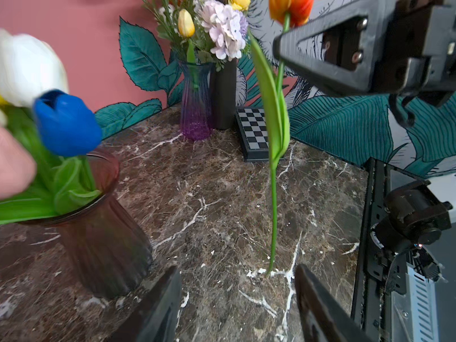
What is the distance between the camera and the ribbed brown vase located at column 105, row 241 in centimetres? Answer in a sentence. It's roughly 23.5 cm from the lens.
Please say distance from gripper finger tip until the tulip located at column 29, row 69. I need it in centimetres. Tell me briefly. 17.3 cm, roughly.
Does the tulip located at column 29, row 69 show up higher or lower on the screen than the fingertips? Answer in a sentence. In the image, the tulip located at column 29, row 69 appears higher than the fingertips.
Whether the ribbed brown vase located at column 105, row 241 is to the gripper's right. No.
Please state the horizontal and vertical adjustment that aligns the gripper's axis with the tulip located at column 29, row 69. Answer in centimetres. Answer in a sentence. Go 13.3 cm left and 8.4 cm up.
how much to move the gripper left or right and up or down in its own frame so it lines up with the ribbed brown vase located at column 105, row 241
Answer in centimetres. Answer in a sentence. Shift 16.0 cm left and 9.5 cm down.
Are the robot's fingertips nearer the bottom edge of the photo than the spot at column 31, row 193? Yes.
